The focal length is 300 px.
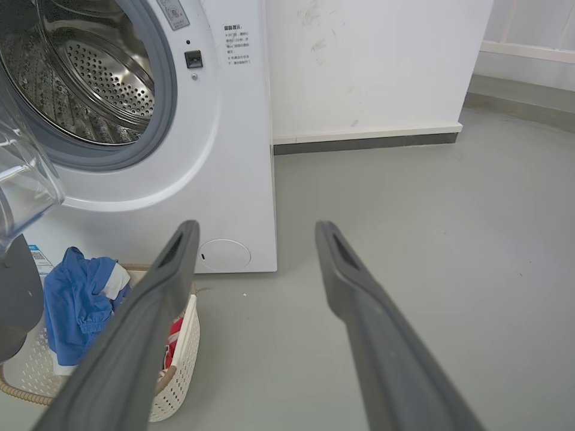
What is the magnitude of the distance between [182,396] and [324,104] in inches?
37.26

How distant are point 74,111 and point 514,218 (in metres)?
1.190

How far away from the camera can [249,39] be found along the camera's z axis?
1.220ft

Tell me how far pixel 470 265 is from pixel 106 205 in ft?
2.652

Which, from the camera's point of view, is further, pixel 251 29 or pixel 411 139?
pixel 411 139

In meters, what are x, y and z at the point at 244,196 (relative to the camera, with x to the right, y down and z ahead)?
(-0.079, -0.034, 0.535)

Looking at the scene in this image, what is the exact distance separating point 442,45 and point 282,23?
1.633ft

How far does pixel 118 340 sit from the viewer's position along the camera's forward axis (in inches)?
2.60

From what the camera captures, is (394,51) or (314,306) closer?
(314,306)

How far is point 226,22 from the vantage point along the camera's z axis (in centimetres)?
35.8

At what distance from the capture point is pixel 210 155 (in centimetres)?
47.6

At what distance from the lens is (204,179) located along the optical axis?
506 millimetres

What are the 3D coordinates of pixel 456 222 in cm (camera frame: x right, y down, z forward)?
(44.6, 2.0, 84.7)

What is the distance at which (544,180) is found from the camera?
38.36 inches

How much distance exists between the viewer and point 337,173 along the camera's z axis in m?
1.045

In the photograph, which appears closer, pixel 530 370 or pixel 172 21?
pixel 172 21

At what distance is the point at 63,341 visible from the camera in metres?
0.478
